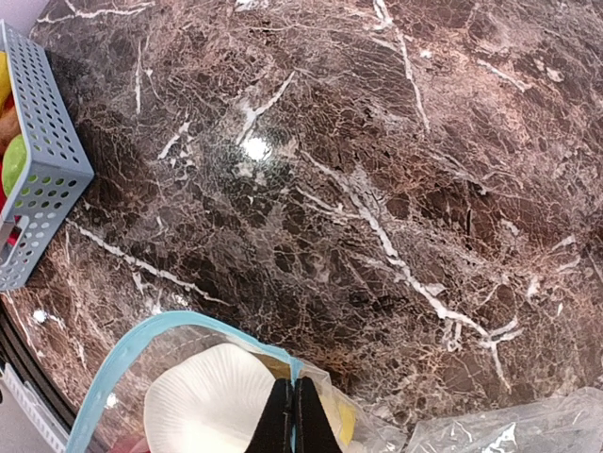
The actual distance between the bench at (377, 142) and the spot at pixel (506, 226) is close to 11 centimetres.
The range from the camera to the basket at (42, 160) is 20 centimetres.
The camera sees the bench at (377, 142) at a depth of 21 centimetres.
The camera depth at the spot at pixel (59, 340) is 28 centimetres.
In camera coordinates, the spot at pixel (262, 130) has a depth of 23 centimetres.
The range from the camera to the spot at pixel (332, 195) is 21 centimetres.
Looking through the camera, the spot at pixel (252, 167) is about 23 centimetres away.
